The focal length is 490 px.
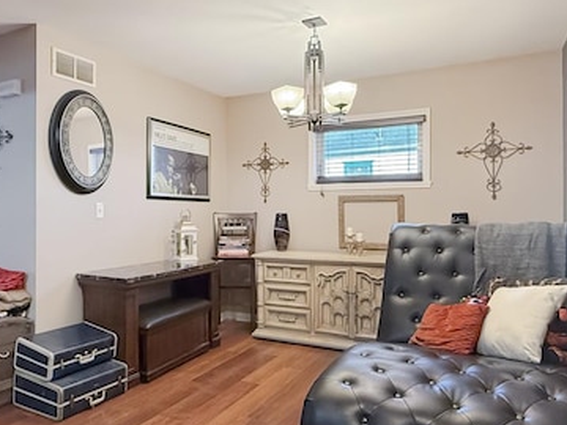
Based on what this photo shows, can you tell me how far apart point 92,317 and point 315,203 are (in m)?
2.43

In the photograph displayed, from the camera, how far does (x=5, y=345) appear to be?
9.16 feet

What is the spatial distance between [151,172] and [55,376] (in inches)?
75.5

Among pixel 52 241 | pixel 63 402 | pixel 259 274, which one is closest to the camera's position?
pixel 63 402

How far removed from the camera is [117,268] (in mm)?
3608

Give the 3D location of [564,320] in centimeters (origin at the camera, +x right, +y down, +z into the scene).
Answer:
(119, 46, 226)

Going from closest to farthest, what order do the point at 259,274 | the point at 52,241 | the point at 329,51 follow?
the point at 52,241
the point at 329,51
the point at 259,274

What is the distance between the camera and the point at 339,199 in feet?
15.7

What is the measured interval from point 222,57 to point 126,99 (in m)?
0.85

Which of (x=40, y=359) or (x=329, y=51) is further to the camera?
(x=329, y=51)

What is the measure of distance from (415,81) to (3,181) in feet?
11.5

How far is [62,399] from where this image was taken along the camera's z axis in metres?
2.62

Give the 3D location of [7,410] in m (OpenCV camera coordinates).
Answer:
(-1.63, 1.16, 2.73)

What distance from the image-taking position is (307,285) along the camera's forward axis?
4.32 m

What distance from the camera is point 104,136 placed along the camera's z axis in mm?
3510

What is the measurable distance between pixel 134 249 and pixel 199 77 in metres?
1.70

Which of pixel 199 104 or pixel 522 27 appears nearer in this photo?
pixel 522 27

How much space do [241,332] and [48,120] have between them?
2.62m

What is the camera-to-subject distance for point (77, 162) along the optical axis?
327 cm

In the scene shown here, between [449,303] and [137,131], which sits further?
[137,131]

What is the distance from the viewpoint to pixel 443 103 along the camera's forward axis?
14.5 ft

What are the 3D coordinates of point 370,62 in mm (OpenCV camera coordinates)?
(719, -1277, 4167)

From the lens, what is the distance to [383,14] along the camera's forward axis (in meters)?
3.14
